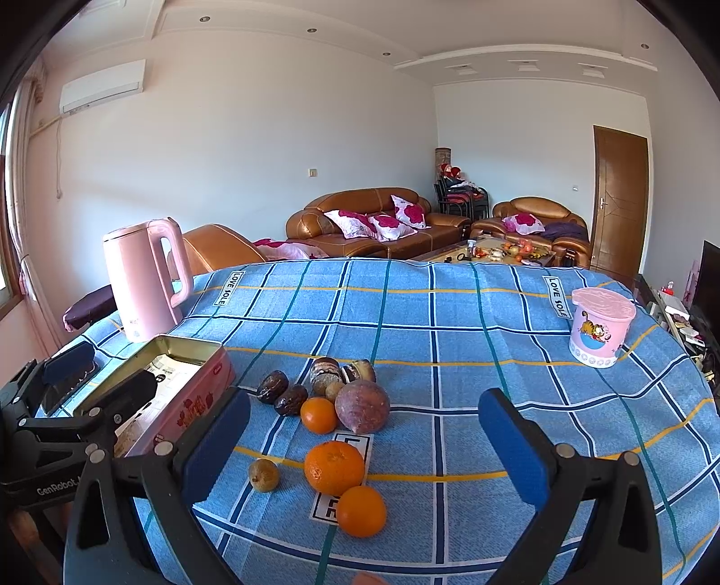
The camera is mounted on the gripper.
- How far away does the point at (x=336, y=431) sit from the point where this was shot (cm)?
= 24.4
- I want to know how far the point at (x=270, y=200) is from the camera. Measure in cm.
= 243.4
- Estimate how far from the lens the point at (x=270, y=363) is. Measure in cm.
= 34.2
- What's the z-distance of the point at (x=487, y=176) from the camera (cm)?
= 360.8
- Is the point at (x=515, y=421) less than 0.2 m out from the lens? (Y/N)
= Y
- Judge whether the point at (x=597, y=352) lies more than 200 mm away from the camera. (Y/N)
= Y
